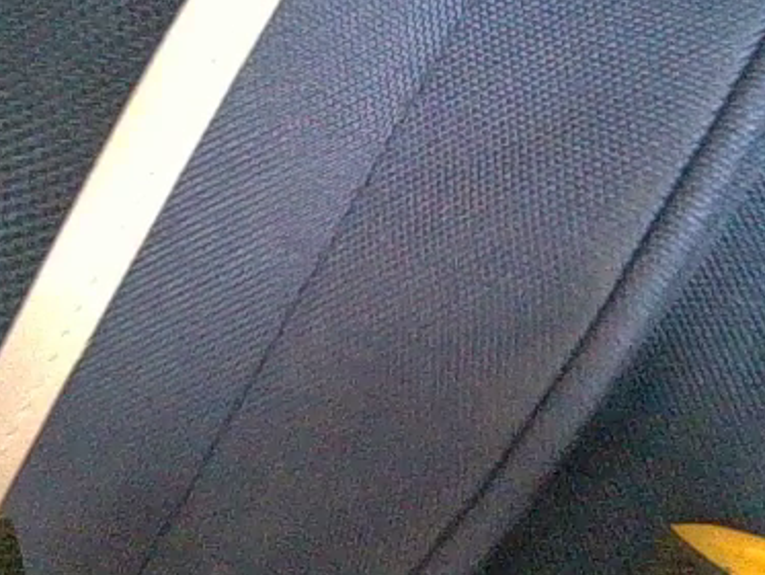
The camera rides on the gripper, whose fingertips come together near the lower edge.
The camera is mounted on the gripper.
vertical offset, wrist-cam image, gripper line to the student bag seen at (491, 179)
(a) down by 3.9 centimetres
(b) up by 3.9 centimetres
b
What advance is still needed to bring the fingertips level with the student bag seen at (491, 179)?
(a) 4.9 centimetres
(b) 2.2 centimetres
b
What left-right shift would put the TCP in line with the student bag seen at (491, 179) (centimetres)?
Right by 1.9 centimetres.
